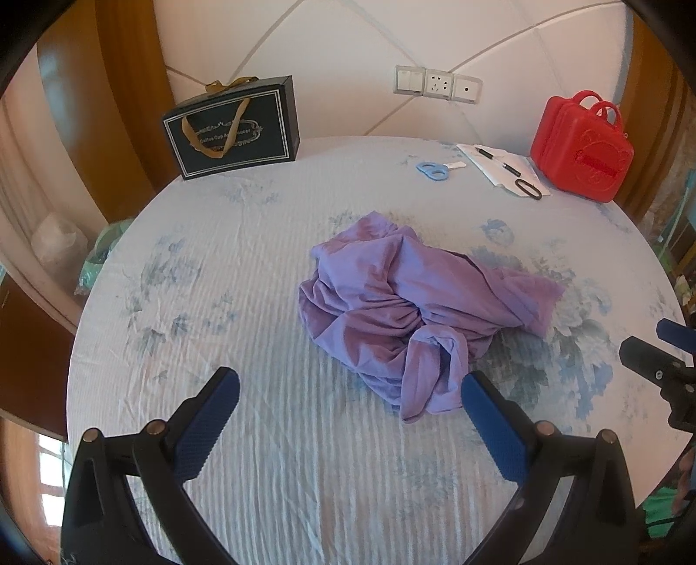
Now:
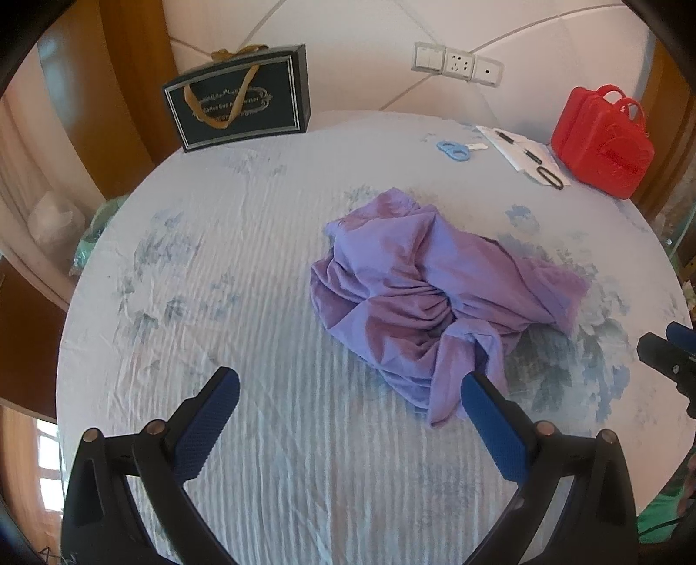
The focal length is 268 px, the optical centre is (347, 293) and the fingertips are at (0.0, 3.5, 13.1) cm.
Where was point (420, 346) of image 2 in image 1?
[393, 351]
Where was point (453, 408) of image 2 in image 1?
[424, 405]
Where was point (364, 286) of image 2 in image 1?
[344, 301]
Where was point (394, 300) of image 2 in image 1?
[368, 312]
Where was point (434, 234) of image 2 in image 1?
[403, 253]
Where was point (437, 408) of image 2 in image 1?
[408, 404]
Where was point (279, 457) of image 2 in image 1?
[273, 452]
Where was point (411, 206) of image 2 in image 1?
[388, 228]
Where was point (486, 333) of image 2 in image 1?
[446, 336]
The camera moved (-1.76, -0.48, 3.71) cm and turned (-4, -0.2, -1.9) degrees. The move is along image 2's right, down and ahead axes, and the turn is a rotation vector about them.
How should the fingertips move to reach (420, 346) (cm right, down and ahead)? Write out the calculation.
Match in image 1: (393, 351)
Lens distortion: too large to triangulate
Depth by eye ≈ 21.1 cm
Right of the camera ≈ 6.0 cm
Down from the camera ≈ 4.4 cm
From the fingertips = (right, down, depth) - fingertips = (6.0, 4.4, 21.1) - (0.0, 3.5, 13.1) = (6.0, 0.9, 8.0) cm
Would closing now pinch that exact spot? no
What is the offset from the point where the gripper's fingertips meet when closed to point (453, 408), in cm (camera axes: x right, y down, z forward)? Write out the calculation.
Match in image 1: (424, 405)
Lens distortion: too large to triangulate
Depth by eye ≈ 18.8 cm
Right of the camera ≈ 8.5 cm
Down from the camera ≈ 9.3 cm
From the fingertips = (right, down, depth) - fingertips = (8.5, 9.3, 18.8) - (0.0, 3.5, 13.1) = (8.5, 5.8, 5.7) cm
Would closing now pinch that exact spot? no
